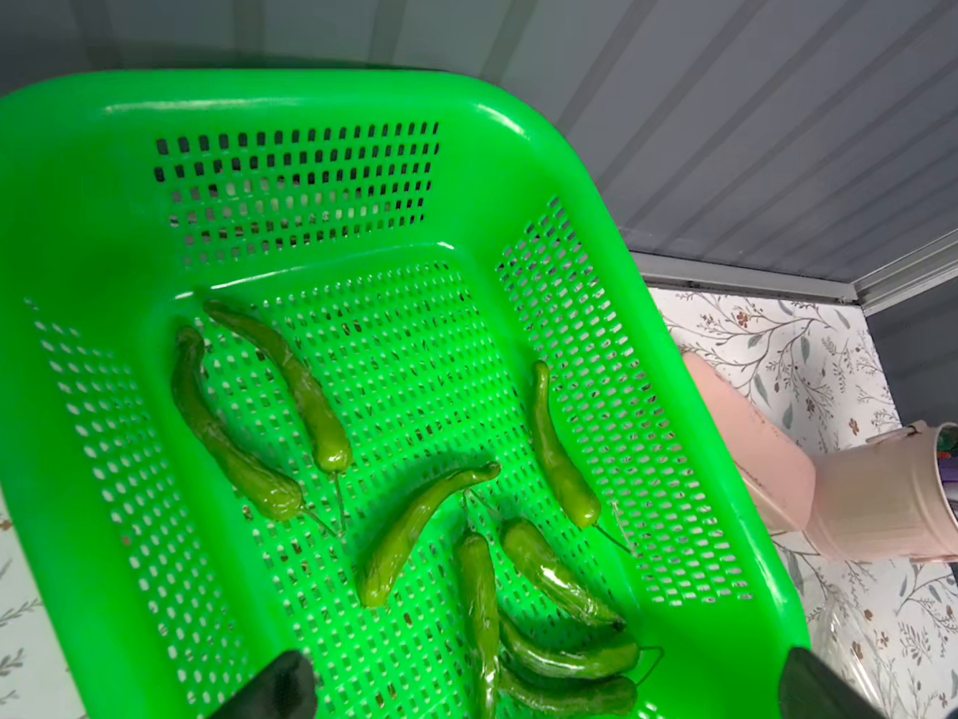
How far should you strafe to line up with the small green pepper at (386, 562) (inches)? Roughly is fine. 3 to the left
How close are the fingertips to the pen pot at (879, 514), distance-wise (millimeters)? 387
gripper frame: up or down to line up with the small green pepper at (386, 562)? down
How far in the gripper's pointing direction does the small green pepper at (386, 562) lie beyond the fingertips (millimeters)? 116
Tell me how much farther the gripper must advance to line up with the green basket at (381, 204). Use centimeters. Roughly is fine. 23
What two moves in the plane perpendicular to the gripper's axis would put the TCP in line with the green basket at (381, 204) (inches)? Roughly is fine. 4 to the left and 2 up
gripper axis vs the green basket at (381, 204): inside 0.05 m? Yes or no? No.
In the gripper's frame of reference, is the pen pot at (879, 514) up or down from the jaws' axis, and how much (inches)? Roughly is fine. 6 down
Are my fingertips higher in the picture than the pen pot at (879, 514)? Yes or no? No.
